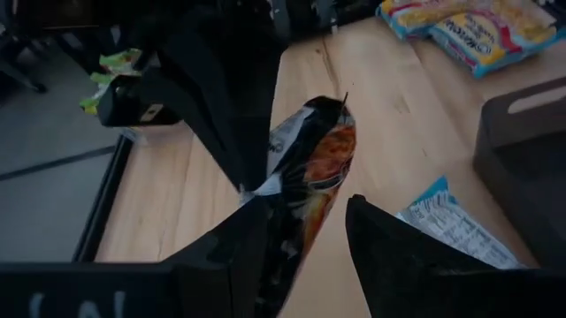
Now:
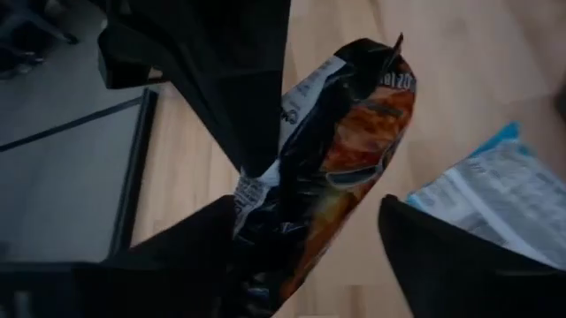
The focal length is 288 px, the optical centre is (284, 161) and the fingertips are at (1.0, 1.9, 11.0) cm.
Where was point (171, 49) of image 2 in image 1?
[194, 96]
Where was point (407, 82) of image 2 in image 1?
[350, 121]
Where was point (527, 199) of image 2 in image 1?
[458, 239]
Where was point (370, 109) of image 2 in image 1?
[333, 138]
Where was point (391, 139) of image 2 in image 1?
[346, 157]
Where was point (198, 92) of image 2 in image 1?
[211, 127]
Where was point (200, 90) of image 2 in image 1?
[213, 126]
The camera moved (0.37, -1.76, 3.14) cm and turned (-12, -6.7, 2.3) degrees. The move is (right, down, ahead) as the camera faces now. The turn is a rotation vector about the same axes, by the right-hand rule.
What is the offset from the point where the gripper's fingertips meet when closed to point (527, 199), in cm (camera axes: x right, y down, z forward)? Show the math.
In image 1: (458, 239)
Lens distortion: small
With the camera's turn undone = (458, 239) rotated by (12, 6.7, -2.3) degrees = (503, 173)
Shift in y = 173 - 199 = -26 px
Pixels from centre = 173 - 161 = 12 px
Depth = (focal length * move down - pixels from centre * move ahead) / shift = (288 * (-1.76) - 12 * 3.14) / (-26) = (-506.88 - 37.68) / (-26) = -544.56 / (-26) = 20.9 cm
Right of the camera ≈ 17.9 cm
Down from the camera ≈ 2.8 cm
From the fingertips = (right, down, depth) - fingertips = (17.9, 2.8, 20.9) - (1.0, 1.9, 11.0) = (16.9, 0.9, 9.9) cm
Is that point where the fingertips would close? no
